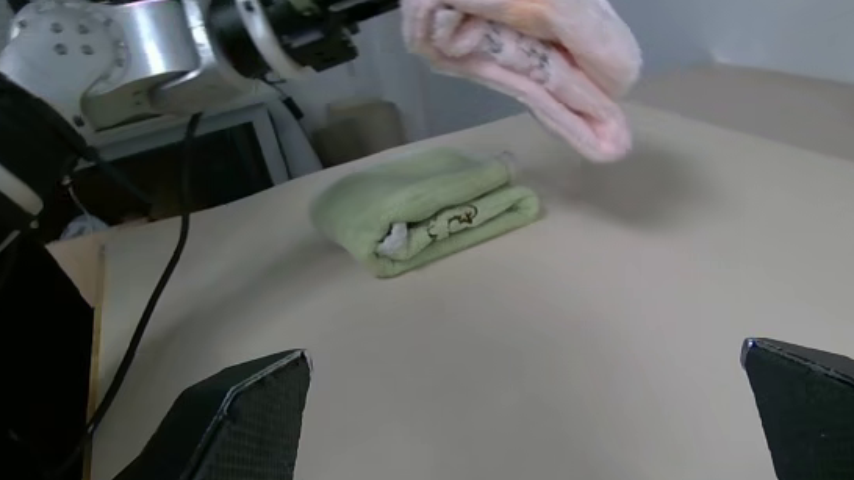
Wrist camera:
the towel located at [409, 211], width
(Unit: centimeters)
14.4 centimeters
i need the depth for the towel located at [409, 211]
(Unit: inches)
17.6 inches
